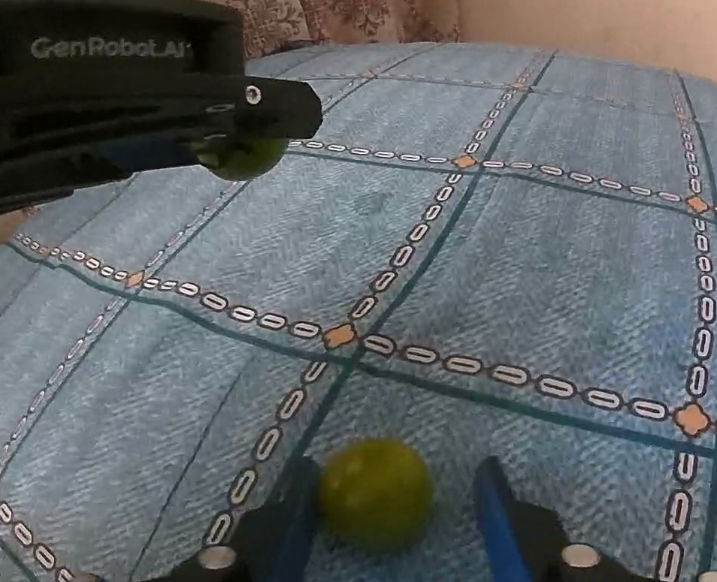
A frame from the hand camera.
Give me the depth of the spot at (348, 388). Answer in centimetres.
Seen from the camera, the spot at (348, 388) lies at a depth of 15.1 centimetres.
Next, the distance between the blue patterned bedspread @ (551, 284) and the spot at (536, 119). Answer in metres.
Going straight from the blue patterned bedspread @ (551, 284) to the spot at (536, 119) covers 0.154 metres.
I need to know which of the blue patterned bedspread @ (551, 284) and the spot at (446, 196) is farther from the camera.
Between the blue patterned bedspread @ (551, 284) and the spot at (446, 196), the greater distance from the camera belongs to the spot at (446, 196).
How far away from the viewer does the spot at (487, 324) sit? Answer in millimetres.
The spot at (487, 324) sits 160 millimetres from the camera.
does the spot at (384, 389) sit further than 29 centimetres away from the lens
No
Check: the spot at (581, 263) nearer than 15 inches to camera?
Yes
